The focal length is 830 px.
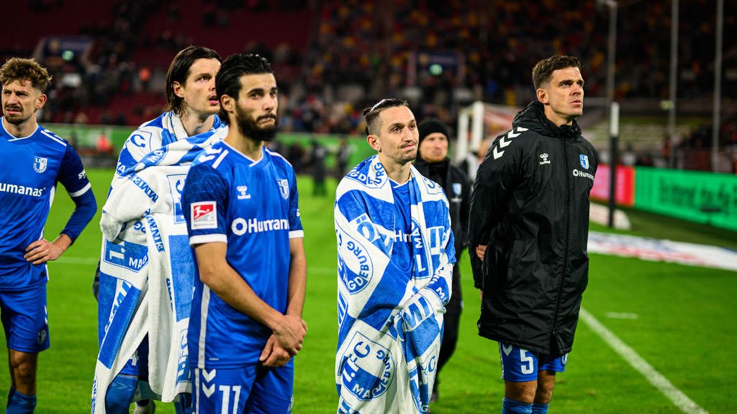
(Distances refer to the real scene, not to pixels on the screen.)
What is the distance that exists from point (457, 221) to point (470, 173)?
768 centimetres

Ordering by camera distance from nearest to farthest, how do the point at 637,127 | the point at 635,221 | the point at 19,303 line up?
the point at 19,303 < the point at 635,221 < the point at 637,127

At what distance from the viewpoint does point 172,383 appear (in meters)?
4.01

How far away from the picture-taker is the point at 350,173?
4.58 meters

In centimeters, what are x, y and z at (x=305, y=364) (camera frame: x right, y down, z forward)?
(-59, 148, 779)

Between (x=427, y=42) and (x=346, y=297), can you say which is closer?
(x=346, y=297)

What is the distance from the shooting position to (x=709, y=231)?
1978 centimetres

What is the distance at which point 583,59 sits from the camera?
41.8 meters

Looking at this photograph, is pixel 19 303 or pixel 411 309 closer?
pixel 411 309

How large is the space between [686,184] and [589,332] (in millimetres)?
12892

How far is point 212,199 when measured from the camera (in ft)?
10.9

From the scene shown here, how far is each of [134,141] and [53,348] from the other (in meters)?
4.25

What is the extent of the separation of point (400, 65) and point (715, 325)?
116 feet

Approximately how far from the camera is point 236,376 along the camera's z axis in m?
3.34

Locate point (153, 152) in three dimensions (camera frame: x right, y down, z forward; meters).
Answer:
(-1.11, -0.28, 4.28)

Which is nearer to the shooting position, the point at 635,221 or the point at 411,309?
the point at 411,309

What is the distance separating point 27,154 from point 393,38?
42524 millimetres

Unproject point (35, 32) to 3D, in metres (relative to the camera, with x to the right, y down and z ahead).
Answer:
(-18.51, -9.74, 45.94)

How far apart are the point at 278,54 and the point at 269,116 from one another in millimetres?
42160

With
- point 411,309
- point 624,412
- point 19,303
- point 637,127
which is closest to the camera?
point 411,309

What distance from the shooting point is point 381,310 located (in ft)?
14.1

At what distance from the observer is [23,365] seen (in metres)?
5.09

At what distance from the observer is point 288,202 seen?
3.57m
